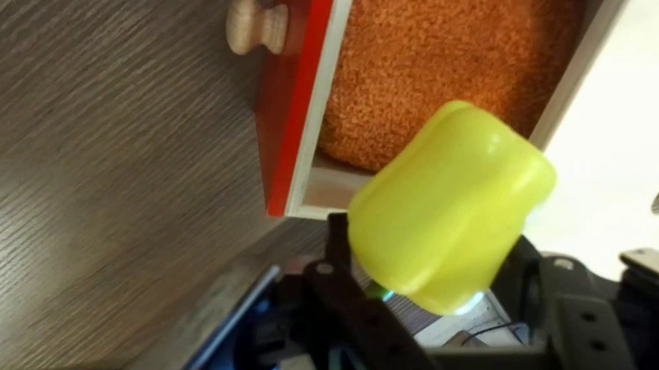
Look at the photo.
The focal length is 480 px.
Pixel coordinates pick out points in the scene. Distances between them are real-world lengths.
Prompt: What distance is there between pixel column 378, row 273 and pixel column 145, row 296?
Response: approx. 20.3 cm

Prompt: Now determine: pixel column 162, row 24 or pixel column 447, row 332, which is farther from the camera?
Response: pixel column 447, row 332

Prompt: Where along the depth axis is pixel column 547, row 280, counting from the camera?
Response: approx. 11.9 cm

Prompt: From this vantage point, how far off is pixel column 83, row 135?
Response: approx. 23.6 cm

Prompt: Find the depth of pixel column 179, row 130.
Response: approx. 24.7 cm

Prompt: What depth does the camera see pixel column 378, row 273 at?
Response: approx. 14.8 cm

